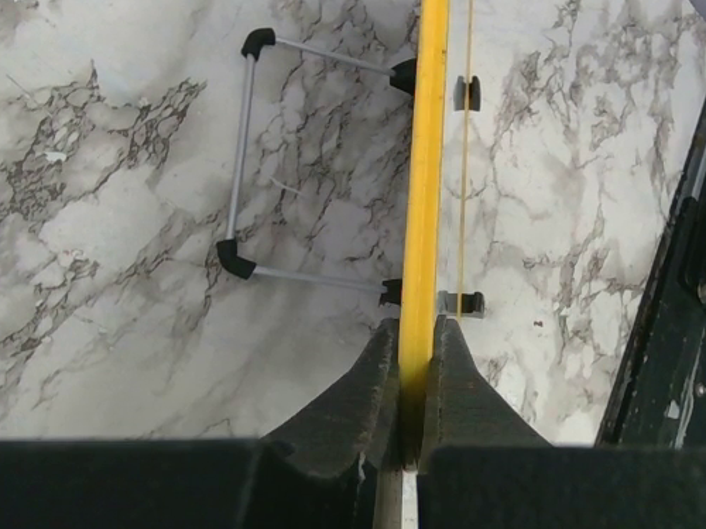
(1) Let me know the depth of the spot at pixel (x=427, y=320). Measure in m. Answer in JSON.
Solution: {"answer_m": 0.116}
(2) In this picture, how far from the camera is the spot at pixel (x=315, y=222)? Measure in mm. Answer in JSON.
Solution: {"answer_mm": 386}
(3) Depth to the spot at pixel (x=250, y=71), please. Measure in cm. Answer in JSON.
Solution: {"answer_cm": 38.7}
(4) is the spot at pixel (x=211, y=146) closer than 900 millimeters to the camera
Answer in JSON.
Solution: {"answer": true}
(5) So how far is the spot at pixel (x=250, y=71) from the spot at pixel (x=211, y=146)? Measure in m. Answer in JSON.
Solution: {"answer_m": 0.057}
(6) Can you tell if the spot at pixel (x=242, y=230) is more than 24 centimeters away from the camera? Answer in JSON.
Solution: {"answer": true}
